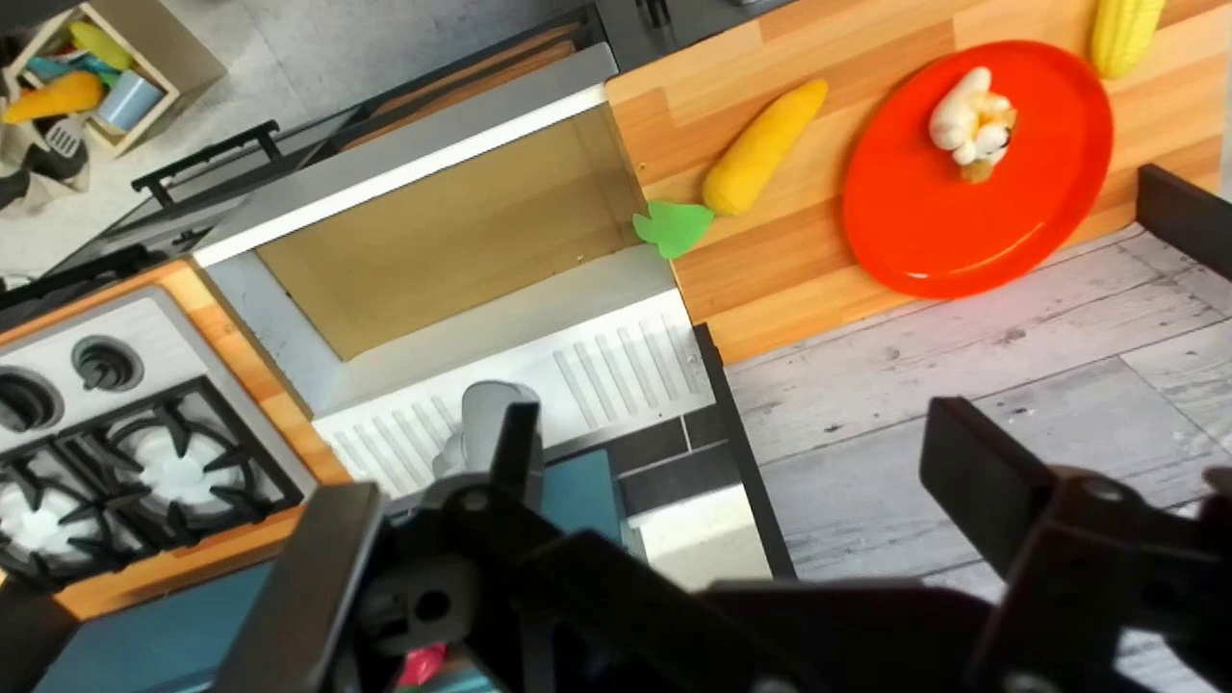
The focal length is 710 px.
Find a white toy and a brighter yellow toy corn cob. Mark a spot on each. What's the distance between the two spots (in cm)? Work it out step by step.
White toy: at (973, 121), depth ≈ 44.2 cm
Brighter yellow toy corn cob: at (1114, 49), depth ≈ 43.3 cm
Gap across the image ≈ 9.1 cm
Depth gap = 44.2 - 43.3 = 0.9 cm
Straight-line distance = √(gap across the image² + depth gap²) = √(9.1² + 0.9²) = 9.1 cm
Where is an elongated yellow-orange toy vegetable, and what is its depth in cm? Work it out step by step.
Location: (755, 155)
Edge pixels: (714, 211), (803, 85)
Apparent size = √((803 - 714)² + (211 - 85)²) = 154 px
Real size ≈ 10.0 cm
Distance = focal length × real size / apparent size = 710 × 10.0 / 154 = 46.1 cm
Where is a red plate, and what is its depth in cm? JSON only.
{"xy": [951, 237], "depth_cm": 53.0}
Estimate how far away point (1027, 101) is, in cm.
47.1
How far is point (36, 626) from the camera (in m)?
0.66
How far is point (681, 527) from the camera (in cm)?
54.5
